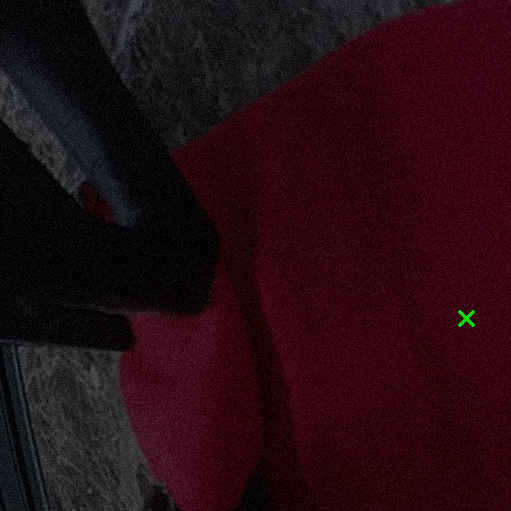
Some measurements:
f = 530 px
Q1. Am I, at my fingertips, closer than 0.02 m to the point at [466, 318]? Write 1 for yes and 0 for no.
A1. 0

